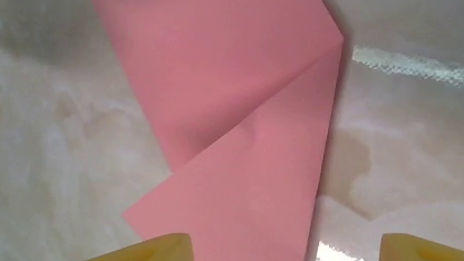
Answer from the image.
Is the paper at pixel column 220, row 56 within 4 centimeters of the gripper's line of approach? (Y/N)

Y.

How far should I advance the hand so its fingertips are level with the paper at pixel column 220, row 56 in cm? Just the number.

9.0

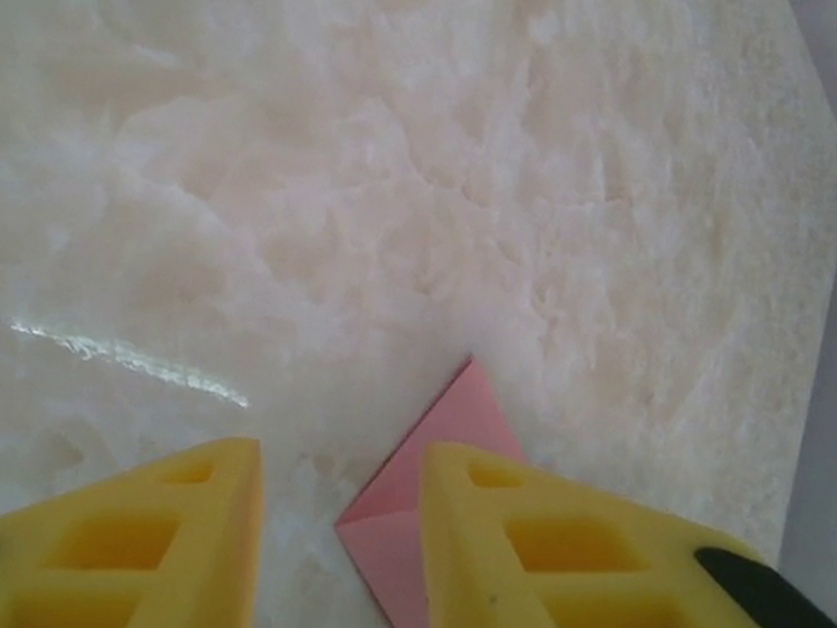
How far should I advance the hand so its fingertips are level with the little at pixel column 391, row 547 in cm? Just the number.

12.3

